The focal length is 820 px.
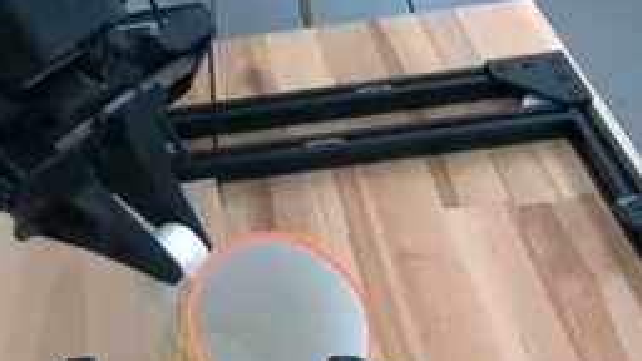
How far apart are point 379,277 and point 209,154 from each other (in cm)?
16.0

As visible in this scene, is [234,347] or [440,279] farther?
[440,279]

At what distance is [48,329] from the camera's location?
1.610 feet

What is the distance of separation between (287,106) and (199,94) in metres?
0.085

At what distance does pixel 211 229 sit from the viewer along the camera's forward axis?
534 mm

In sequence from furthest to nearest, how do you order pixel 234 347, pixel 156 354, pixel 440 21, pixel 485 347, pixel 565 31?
pixel 565 31, pixel 440 21, pixel 485 347, pixel 156 354, pixel 234 347

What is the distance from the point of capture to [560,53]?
706mm

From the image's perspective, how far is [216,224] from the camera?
0.538 metres

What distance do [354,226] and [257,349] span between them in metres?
0.235

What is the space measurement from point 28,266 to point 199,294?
0.760 feet

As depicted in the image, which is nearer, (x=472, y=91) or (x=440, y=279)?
(x=440, y=279)

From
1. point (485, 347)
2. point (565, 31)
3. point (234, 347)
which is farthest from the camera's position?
point (565, 31)

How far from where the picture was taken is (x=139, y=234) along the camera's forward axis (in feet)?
1.137

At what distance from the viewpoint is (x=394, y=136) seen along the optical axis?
2.100ft

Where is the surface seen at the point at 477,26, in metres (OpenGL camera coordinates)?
(0.130, 0.133, -0.770)

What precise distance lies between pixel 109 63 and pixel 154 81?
0.024 m

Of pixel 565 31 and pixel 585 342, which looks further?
pixel 565 31

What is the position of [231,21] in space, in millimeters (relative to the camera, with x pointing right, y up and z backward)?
(-242, 417, -2174)

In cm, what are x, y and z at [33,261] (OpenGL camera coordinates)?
(-19.7, -5.5, -53.2)

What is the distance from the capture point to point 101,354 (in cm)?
47.5

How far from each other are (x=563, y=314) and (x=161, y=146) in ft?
0.989

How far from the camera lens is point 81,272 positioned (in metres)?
0.518

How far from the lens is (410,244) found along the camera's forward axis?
584 mm
